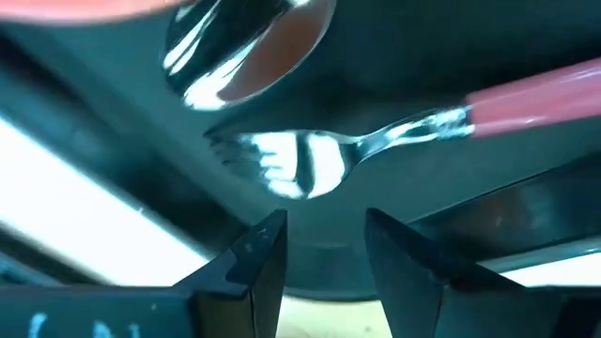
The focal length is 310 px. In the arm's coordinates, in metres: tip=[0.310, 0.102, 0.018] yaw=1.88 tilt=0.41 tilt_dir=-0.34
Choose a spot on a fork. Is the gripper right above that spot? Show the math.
Fork: pixel (377, 141)
Spot straight below the gripper: (342, 179)
Error right in the image ≈ 0.011 m
Error up in the image ≈ 0.021 m
Image right, in the arm's axes = (cos(yaw), sin(yaw)) = (cos(1.88), sin(1.88)) = (-0.304, 0.953)
Image up, in the arm's axes = (-sin(yaw), cos(yaw)) = (-0.953, -0.304)
Move = error right × image right + error up × image up = 0.011 × (-0.304, 0.953) + 0.021 × (-0.953, -0.304) = (-0.023, 0.004) m
Goal = tip + move = (0.310, 0.102) + (-0.023, 0.004) = (0.287, 0.106) m
Length of the move = √((-0.023)² + 0.004²) = 0.023 m
Lined up (within 0.02 m)? 0.023 ≥ 0.02, so no
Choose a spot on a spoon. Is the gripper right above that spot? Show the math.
Spoon: pixel (246, 52)
Spot straight below the gripper: (342, 179)
Error right in the image ≈ -0.038 m
Error up in the image ≈ 0.050 m
Image right, in the arm's axes = (cos(yaw), sin(yaw)) = (cos(1.88), sin(1.88)) = (-0.304, 0.953)
Image up, in the arm's axes = (-sin(yaw), cos(yaw)) = (-0.953, -0.304)
Move = error right × image right + error up × image up = -0.038 × (-0.304, 0.953) + 0.050 × (-0.953, -0.304) = (-0.036, -0.051) m
Goal = tip + move = (0.310, 0.102) + (-0.036, -0.051) = (0.274, 0.051) m
Length of the move = √((-0.036)² + (-0.051)²) = 0.062 m
Lined up (within 0.02 m)? 0.062 ≥ 0.02, so no
